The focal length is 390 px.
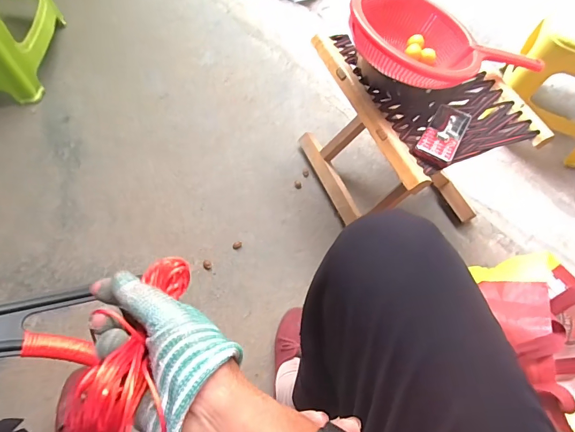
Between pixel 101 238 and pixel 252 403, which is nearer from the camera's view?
pixel 252 403

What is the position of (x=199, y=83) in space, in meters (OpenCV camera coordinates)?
(-0.234, -0.354, 1.034)

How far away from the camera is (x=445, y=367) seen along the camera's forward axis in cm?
27.1

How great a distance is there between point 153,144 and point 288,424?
835 millimetres

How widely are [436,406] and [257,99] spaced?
88.7 cm

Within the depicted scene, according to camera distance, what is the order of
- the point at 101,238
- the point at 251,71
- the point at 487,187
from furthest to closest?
the point at 251,71 → the point at 487,187 → the point at 101,238

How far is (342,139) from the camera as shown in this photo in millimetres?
866

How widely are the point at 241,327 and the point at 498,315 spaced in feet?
1.46

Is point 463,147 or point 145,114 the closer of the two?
point 463,147

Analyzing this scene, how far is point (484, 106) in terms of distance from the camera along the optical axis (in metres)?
0.64

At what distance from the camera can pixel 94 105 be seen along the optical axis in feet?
3.26

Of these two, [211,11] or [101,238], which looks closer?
[101,238]

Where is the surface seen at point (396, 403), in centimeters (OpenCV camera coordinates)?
(8.0, 13.8, 28.5)

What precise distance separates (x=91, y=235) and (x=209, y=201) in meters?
0.26

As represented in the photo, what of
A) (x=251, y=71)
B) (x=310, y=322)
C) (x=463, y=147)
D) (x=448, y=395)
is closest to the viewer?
(x=448, y=395)

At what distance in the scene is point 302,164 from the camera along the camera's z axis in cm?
92.5

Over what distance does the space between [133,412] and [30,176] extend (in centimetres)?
83.7

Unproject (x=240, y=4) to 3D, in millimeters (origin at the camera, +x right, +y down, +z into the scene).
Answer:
(-141, -636, 1162)

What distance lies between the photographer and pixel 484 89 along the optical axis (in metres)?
0.65

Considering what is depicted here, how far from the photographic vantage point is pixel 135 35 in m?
1.11

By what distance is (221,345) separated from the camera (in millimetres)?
246

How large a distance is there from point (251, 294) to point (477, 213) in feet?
1.80

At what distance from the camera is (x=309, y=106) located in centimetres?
100.3
